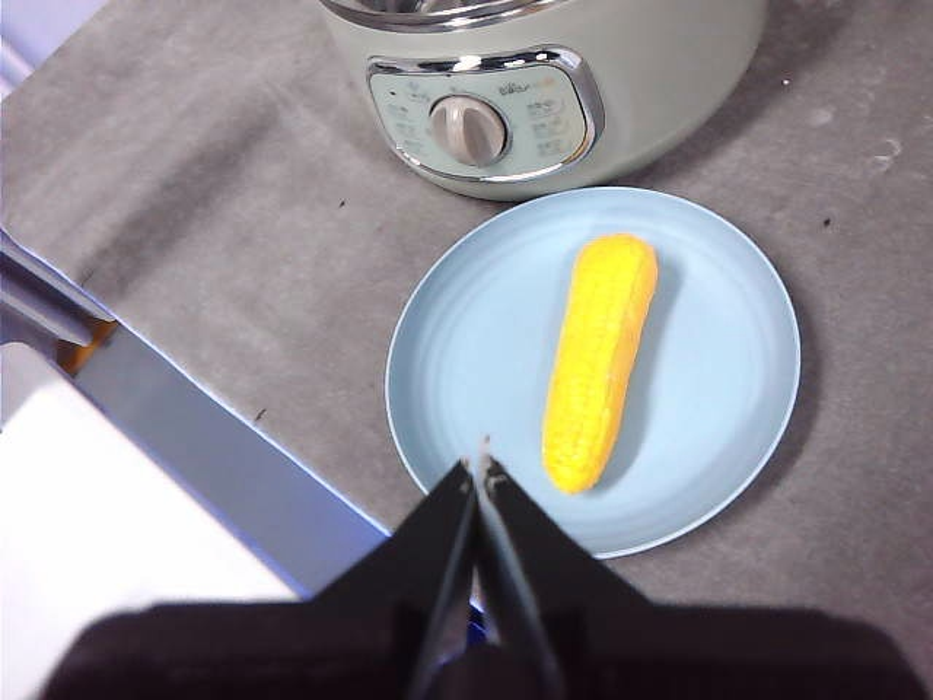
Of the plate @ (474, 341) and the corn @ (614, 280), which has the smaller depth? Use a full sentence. Looking at the plate @ (474, 341) and the corn @ (614, 280), the camera sits closer to the corn.
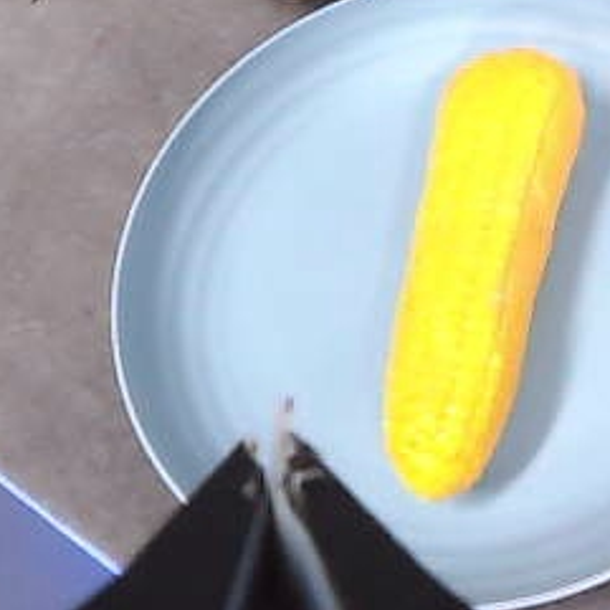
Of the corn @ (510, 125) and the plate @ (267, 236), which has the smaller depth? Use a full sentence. Looking at the corn @ (510, 125) and the plate @ (267, 236), the camera sits closer to the corn.
